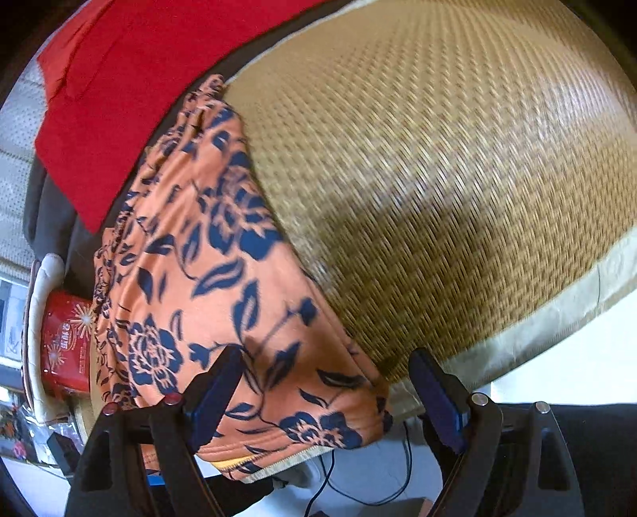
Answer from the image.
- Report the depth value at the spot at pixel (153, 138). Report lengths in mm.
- It's roughly 366 millimetres from the lens.
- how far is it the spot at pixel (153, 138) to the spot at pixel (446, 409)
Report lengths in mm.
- approx 608 millimetres
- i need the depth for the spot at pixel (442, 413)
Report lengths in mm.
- Looks like 69 millimetres.
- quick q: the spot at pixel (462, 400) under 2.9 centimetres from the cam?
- No.
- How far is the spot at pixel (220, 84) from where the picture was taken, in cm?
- Its depth is about 24.9 centimetres.
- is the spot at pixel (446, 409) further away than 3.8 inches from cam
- No.
